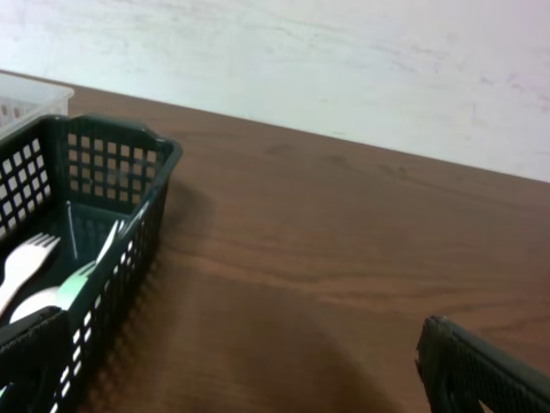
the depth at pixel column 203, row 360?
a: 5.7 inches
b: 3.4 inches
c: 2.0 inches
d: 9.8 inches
d
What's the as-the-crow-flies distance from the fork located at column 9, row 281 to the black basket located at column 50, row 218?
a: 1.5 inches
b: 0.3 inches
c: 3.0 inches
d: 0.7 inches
c
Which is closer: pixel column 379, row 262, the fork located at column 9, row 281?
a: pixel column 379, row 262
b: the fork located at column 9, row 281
b
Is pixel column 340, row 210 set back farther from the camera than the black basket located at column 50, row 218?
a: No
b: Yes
b
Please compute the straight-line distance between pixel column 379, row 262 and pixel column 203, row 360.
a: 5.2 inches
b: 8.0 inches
b
